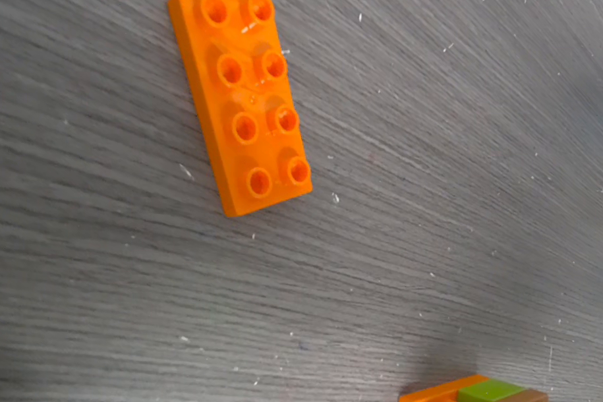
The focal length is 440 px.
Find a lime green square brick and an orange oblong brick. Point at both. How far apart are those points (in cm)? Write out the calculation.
Lime green square brick: at (492, 391), depth ~ 21.2 cm
Orange oblong brick: at (224, 18), depth ~ 13.1 cm
Gap in the image plane ~ 16.9 cm
Depth gap = 21.2 - 13.1 = 8.1 cm
Straight-line distance = sqrt(gap in the image plane**2 + depth gap**2) = sqrt(16.9**2 + 8.1**2) = 18.7 cm
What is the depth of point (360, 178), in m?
0.185
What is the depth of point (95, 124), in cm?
12.2
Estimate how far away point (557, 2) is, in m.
0.286
